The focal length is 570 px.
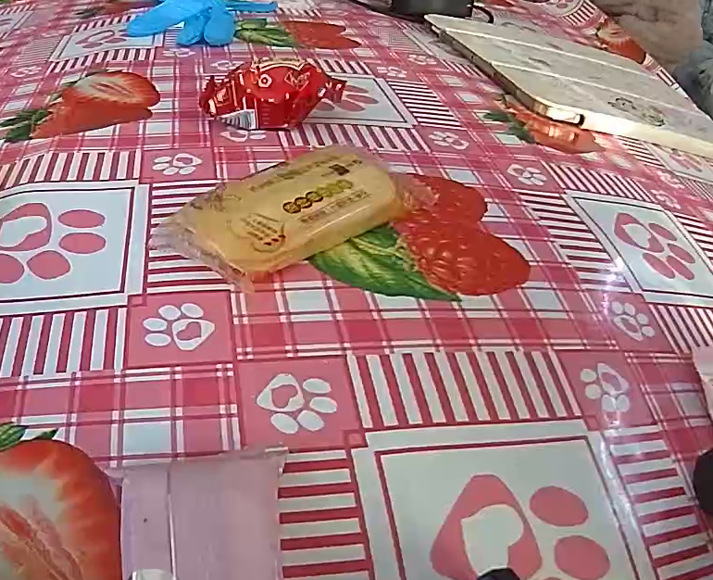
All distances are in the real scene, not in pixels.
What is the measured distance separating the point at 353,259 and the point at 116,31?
29.4 centimetres

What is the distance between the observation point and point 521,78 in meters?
0.344

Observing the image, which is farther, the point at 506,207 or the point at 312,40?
the point at 312,40

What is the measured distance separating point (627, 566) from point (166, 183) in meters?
0.194

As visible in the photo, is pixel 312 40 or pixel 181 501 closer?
pixel 181 501

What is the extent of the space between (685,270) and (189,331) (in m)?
0.213

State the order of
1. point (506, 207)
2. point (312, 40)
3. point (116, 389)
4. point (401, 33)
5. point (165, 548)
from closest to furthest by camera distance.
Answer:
1. point (165, 548)
2. point (116, 389)
3. point (506, 207)
4. point (312, 40)
5. point (401, 33)

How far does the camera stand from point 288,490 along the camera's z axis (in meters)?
0.119

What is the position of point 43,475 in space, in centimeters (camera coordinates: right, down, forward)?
(-7.0, 4.0, 10.9)

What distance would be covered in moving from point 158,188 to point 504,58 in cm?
28.1

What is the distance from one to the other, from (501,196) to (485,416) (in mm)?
117

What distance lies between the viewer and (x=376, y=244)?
7.54 inches

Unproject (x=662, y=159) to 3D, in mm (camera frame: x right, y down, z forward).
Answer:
(205, -95, 334)

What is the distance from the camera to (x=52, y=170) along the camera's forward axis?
0.201 metres

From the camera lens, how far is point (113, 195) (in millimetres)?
194

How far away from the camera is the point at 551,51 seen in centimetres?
43.3

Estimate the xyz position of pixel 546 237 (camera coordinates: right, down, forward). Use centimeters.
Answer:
(7.5, -2.3, 21.6)

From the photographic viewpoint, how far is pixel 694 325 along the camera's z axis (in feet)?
0.657

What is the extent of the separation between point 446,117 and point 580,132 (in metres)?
0.096

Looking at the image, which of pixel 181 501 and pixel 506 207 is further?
pixel 506 207

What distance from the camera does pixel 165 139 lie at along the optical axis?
0.231m

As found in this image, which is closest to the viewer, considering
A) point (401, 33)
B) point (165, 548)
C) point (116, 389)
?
point (165, 548)

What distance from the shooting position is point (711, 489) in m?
0.133
